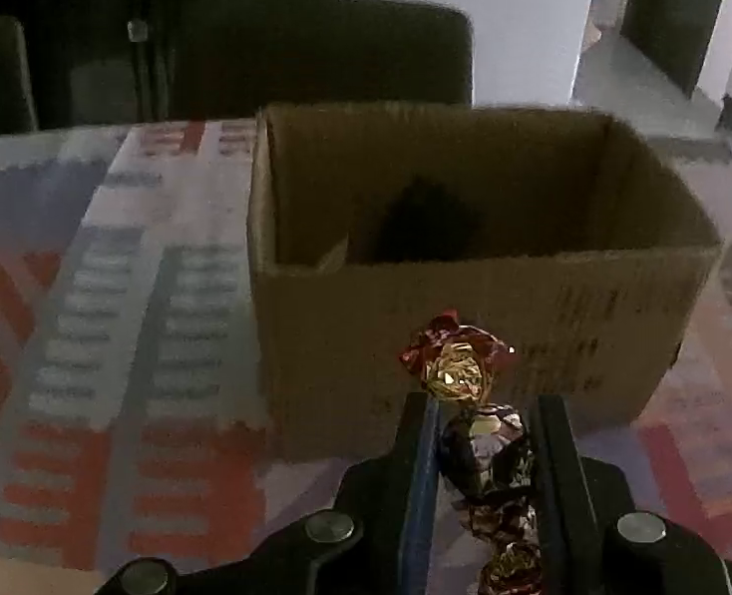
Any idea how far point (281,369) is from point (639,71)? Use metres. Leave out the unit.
3.136
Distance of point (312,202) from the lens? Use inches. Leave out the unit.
15.5
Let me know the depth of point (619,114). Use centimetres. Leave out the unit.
239.3
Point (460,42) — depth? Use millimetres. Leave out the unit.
679
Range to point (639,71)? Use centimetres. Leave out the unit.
280.2
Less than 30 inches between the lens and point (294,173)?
yes
